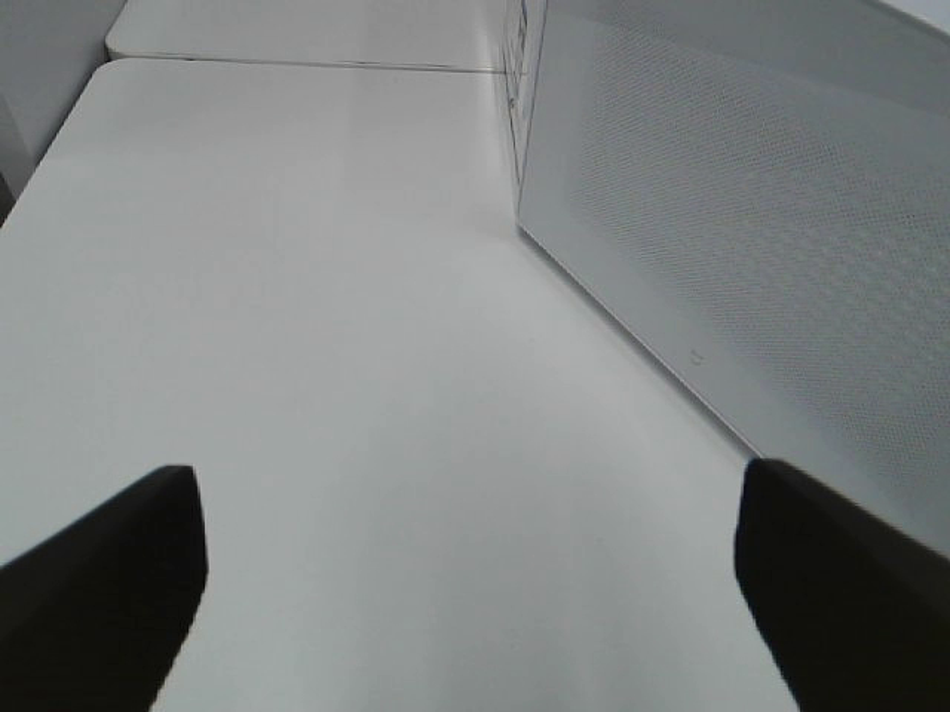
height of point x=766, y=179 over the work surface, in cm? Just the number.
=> 15.6
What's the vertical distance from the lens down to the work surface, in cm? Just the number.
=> 35.8
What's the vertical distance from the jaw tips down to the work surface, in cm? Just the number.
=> 24.8
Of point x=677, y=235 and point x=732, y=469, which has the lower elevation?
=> point x=732, y=469
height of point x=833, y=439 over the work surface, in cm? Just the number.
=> 5.6
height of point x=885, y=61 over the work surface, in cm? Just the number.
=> 22.6
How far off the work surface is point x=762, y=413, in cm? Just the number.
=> 3.2
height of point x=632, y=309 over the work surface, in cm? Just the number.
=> 2.1
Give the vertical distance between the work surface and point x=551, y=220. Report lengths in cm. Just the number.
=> 3.3
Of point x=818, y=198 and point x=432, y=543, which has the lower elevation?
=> point x=432, y=543
